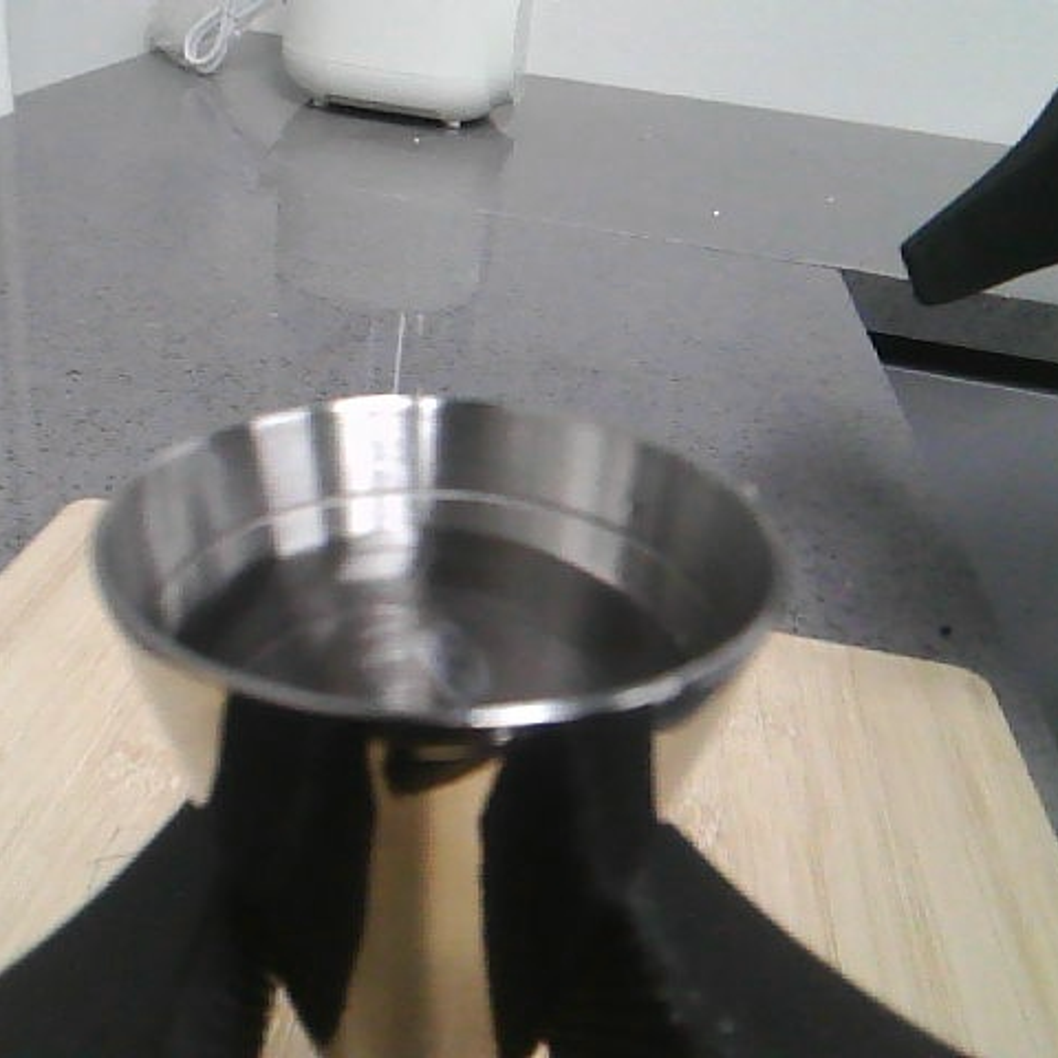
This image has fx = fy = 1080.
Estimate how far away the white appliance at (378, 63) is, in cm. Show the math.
Physical span: about 20.6 cm
Edge pixels: (283, 63), (521, 63)
Span in pixels = 521 - 283 = 238 px
Depth = focal length * physical span / span in pixels = 1080 * 20.6 / 238 = 93.5 cm
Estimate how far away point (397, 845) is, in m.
0.06
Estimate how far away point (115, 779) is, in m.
0.24
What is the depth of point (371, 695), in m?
0.09
